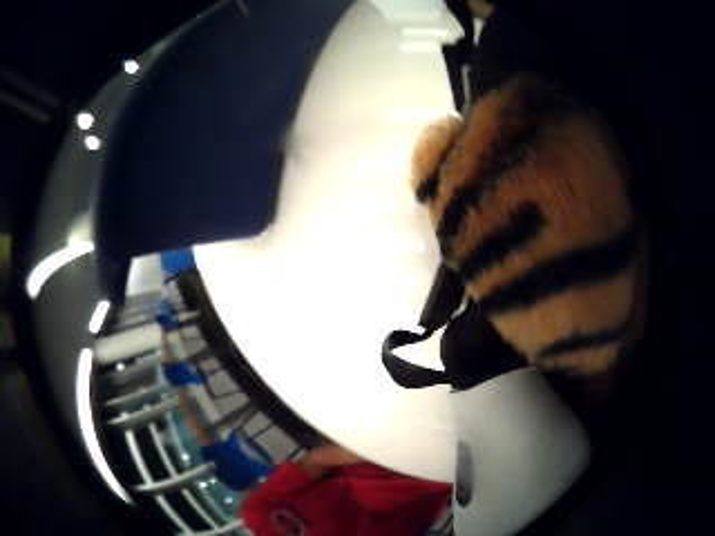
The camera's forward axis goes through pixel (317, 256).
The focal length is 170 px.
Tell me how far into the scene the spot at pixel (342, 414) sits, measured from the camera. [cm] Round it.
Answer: 14 centimeters
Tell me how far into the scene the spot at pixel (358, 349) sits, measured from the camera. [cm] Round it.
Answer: 12 centimeters
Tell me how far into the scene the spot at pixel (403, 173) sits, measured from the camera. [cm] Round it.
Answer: 8 centimeters
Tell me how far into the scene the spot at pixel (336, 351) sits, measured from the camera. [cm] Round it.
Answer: 13 centimeters
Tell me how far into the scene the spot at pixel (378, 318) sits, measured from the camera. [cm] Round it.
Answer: 11 centimeters
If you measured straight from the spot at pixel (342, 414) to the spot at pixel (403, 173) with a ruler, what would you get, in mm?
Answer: 217 millimeters
